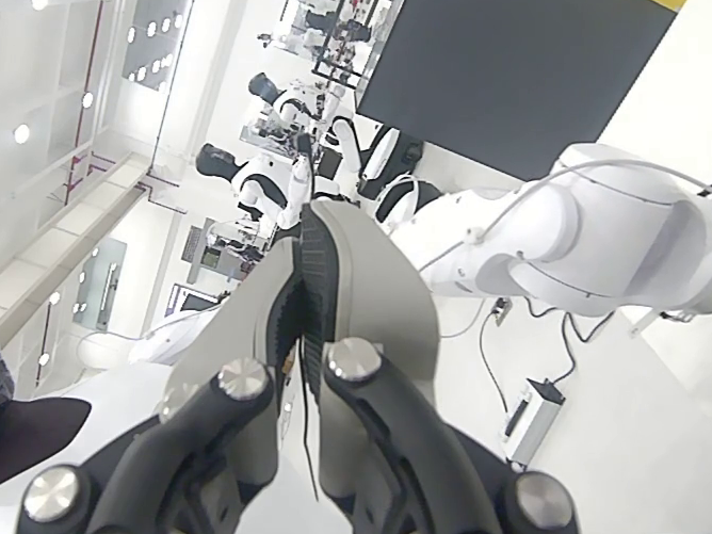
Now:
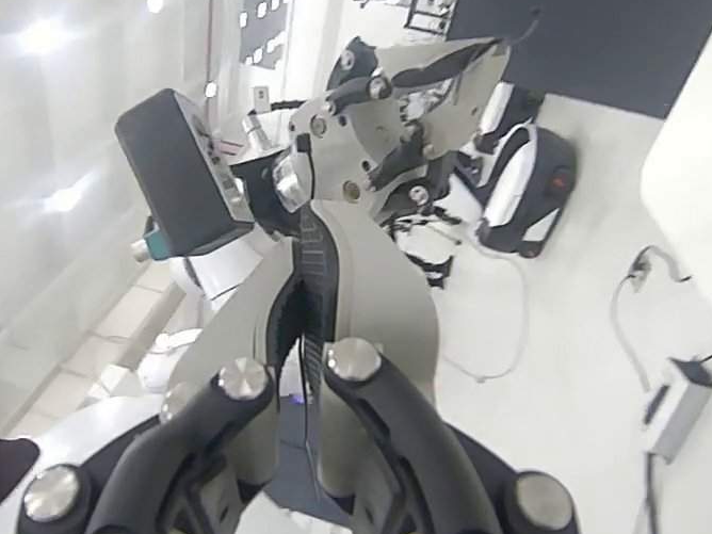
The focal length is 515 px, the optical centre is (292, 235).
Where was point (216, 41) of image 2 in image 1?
[100, 51]
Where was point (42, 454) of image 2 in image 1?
[97, 404]
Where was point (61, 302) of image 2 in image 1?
out of view
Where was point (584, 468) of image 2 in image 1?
hidden
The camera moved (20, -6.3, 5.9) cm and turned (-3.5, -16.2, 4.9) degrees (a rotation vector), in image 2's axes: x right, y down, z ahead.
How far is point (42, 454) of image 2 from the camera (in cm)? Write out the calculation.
Same point in image 1: (97, 404)
Lens distortion: too large to triangulate
Depth ≈ 45.4 cm
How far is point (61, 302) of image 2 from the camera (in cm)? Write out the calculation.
Same point in image 1: out of view, so can't triangulate
Depth ≈ 549.5 cm
